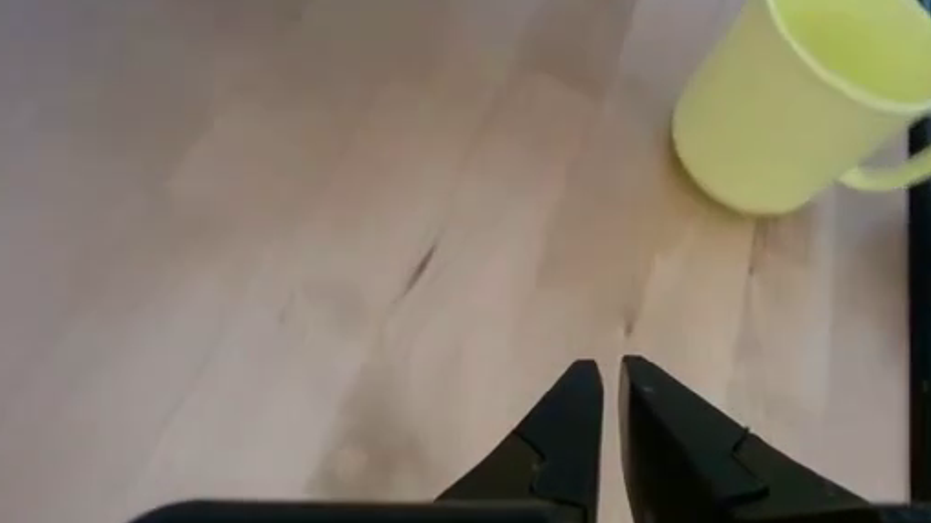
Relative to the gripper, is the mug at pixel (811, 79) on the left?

no

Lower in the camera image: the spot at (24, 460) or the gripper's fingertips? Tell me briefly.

In the camera image, the spot at (24, 460) appears lower than the gripper's fingertips.

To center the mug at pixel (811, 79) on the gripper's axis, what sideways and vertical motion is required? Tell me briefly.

You'd move 3.5 in right and 2.1 in up.

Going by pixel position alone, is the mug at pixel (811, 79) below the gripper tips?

No.

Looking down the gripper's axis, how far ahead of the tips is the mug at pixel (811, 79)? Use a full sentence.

For the fingertips to be even with the mug at pixel (811, 79), the arm must advance 5.4 in.

